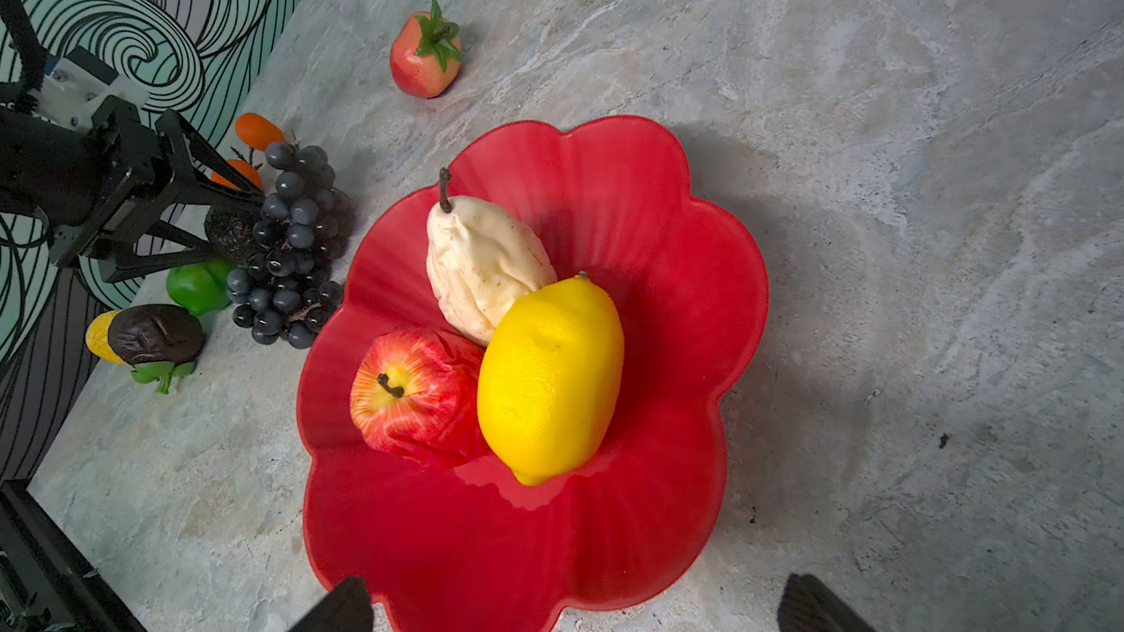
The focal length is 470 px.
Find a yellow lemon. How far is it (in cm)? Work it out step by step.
Location: (548, 385)
Edges: (483, 361), (617, 397)
Apparent size = √((617 − 483)² + (397 − 361)²) = 139 px
Actual size ≈ 6.1 cm
Distance = focal length × actual size ÷ apparent size = 470 × 6.1 ÷ 139 = 20.6 cm
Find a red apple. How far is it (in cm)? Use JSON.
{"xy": [413, 388], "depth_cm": 22.0}
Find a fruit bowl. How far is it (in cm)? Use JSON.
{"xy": [474, 553], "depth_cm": 22.5}
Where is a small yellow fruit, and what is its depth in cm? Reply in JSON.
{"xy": [94, 338], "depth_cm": 42.7}
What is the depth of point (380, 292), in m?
0.29
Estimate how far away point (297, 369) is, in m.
0.36
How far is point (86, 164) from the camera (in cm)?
28.0
